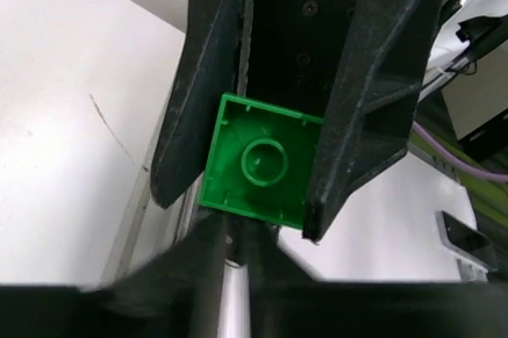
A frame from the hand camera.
1. Are the gripper fingertips closer than 2 cm to the green lego brick near x=264, y=145? Return a boolean.
false
